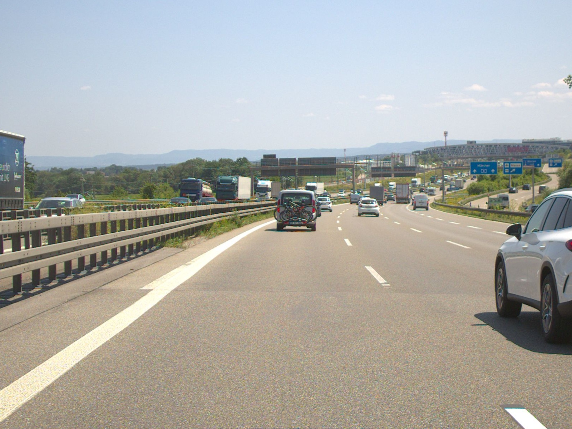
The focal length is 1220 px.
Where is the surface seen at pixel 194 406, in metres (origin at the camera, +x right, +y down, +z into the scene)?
(-0.66, 1.37, 8.84)

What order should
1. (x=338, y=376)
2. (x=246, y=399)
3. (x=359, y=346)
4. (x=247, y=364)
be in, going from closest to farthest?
(x=246, y=399) < (x=338, y=376) < (x=247, y=364) < (x=359, y=346)

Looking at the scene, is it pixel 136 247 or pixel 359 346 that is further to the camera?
pixel 136 247

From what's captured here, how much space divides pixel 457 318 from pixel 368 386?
19.7ft

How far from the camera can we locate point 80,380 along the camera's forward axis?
33.0ft

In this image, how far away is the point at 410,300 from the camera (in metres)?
18.0

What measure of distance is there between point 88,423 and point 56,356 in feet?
10.8

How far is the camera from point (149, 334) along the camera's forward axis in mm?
13432

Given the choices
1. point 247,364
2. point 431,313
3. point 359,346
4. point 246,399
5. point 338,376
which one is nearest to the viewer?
point 246,399

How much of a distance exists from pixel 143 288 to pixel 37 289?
1.64 m

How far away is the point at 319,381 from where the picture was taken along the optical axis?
10.1 metres

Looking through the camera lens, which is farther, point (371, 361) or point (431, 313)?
point (431, 313)

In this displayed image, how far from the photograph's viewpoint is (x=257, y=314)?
15.6m

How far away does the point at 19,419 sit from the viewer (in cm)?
834

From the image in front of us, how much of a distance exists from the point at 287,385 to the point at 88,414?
193cm

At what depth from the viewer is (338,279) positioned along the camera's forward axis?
2225cm

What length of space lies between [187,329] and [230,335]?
0.72m

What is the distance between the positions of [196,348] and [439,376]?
280 cm

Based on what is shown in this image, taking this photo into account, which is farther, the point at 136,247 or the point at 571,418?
the point at 136,247

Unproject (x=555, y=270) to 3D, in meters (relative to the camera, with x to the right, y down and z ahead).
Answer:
(2.86, 0.59, 12.96)

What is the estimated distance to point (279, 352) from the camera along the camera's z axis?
39.1ft

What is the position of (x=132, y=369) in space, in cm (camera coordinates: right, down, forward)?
(-133, 133, 1065)

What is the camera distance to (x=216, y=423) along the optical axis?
321 inches
